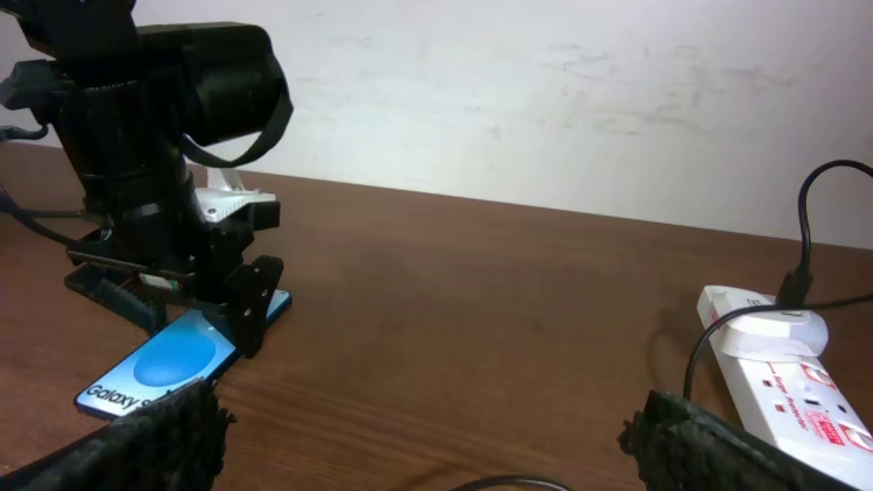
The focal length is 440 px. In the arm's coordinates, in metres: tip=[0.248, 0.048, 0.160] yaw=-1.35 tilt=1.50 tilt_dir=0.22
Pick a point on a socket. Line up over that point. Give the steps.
Socket: pixel (793, 375)
Going straight down, the gripper lands: below the picture
Offset right in the picture ~ 0.254 m
Offset up in the picture ~ 0.159 m
Picture right, in the arm's axes = (cos(yaw), sin(yaw)) = (cos(-1.35), sin(-1.35)) = (0.219, -0.976)
Picture up, in the arm's axes = (-sin(yaw), cos(yaw)) = (0.976, 0.219)
Move = offset right * picture right + offset up * picture up = 0.254 * (0.219, -0.976) + 0.159 * (0.976, 0.219) = (0.211, -0.213) m
Target = tip + move = (0.248, 0.048) + (0.211, -0.213) = (0.459, -0.165) m
Distance to move = sqrt(0.211**2 + (-0.213)**2) = 0.300 m
Lined up already (within 0.02 m)? 0.300 >= 0.02, so no
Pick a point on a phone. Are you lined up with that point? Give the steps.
Phone: pixel (164, 366)
Going straight down, the gripper lands: below the picture
Offset right in the picture ~ -0.195 m
Offset up in the picture ~ 0.174 m
Picture right, in the arm's axes = (cos(yaw), sin(yaw)) = (cos(-1.35), sin(-1.35)) = (0.219, -0.976)
Picture up, in the arm's axes = (-sin(yaw), cos(yaw)) = (0.976, 0.219)
Move = offset right * picture right + offset up * picture up = -0.195 * (0.219, -0.976) + 0.174 * (0.976, 0.219) = (0.127, 0.228) m
Target = tip + move = (0.248, 0.048) + (0.127, 0.228) = (0.375, 0.276) m
Distance to move = sqrt(0.127**2 + 0.228**2) = 0.261 m
Lined up (within 0.02 m)? 0.261 >= 0.02, so no
